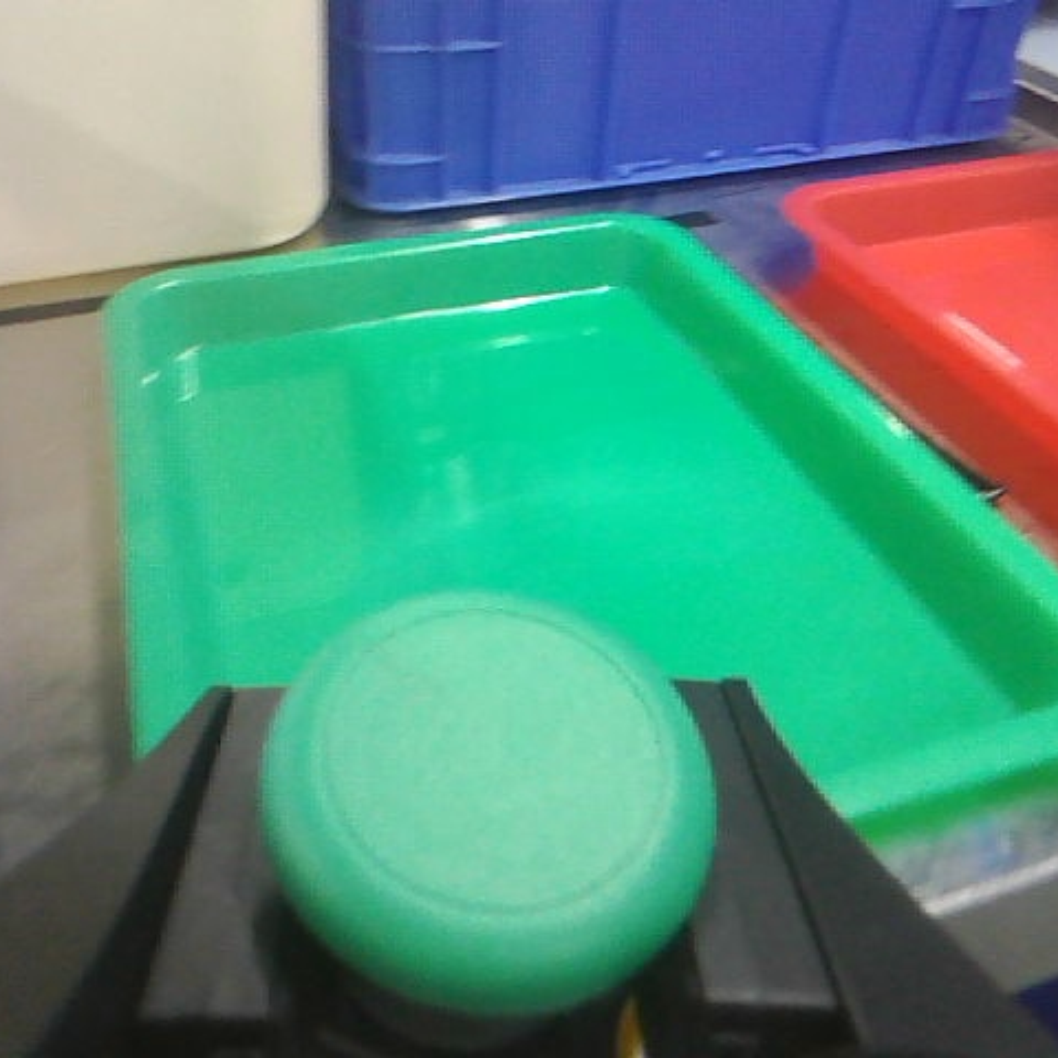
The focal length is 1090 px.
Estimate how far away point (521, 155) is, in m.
0.583
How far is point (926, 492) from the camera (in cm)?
34.9
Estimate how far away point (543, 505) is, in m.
0.387
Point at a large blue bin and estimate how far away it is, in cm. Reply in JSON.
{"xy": [466, 100], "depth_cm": 55.6}
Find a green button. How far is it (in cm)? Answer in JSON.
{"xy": [490, 781], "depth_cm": 8.4}
